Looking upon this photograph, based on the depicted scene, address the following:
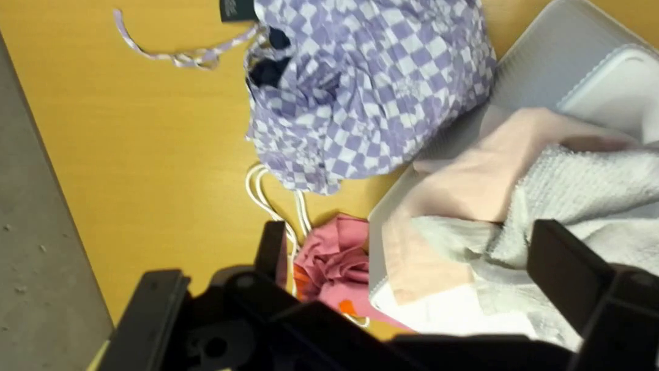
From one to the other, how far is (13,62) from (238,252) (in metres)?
0.399

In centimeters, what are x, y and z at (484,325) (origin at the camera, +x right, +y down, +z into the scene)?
(17.3, 15.7, 50.1)

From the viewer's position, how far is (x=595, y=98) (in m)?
0.358

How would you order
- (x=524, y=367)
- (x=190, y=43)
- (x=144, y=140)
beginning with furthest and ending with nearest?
(x=144, y=140) → (x=190, y=43) → (x=524, y=367)

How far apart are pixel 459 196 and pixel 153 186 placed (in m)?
0.456

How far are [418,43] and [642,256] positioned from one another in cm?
24.9

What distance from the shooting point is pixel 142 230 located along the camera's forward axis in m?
0.712

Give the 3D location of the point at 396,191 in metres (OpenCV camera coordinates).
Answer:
(0.086, 0.008, 0.576)

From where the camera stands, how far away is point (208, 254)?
0.720 metres

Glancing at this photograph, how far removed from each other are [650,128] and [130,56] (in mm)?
561

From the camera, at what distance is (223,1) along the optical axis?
0.508 meters

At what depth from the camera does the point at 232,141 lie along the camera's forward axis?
606 mm

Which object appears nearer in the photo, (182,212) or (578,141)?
(578,141)

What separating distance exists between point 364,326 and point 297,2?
523 mm

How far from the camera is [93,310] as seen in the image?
79.7cm

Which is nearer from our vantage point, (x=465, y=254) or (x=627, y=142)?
(x=627, y=142)

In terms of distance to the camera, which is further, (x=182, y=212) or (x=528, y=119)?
(x=182, y=212)

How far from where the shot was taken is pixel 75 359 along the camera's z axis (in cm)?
76.0

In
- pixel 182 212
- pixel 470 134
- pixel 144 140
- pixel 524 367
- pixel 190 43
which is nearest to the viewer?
pixel 524 367

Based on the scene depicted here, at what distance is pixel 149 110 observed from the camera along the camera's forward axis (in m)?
0.600

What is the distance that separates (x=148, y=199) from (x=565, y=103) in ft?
1.861

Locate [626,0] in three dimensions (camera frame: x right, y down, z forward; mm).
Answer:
(305, -190, 463)

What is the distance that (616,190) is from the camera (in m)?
0.306
